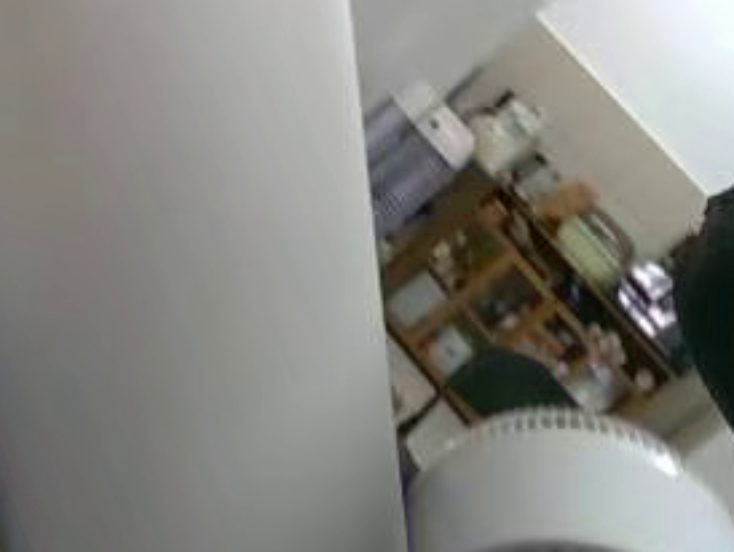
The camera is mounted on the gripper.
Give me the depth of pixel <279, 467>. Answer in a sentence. The depth of pixel <279, 467> is 7.9 cm.
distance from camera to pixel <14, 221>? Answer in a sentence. The depth at pixel <14, 221> is 6.9 cm.
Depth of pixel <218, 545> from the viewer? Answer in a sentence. Pixel <218, 545> appears at a camera distance of 7.8 cm.
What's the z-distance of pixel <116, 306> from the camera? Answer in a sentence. The photo places pixel <116, 306> at a depth of 7.1 cm.
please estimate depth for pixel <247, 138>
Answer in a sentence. Pixel <247, 138> lies at roughly 7.1 cm from the camera.
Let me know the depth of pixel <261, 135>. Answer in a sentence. Along the camera's viewing axis, pixel <261, 135> is 7.1 cm out.
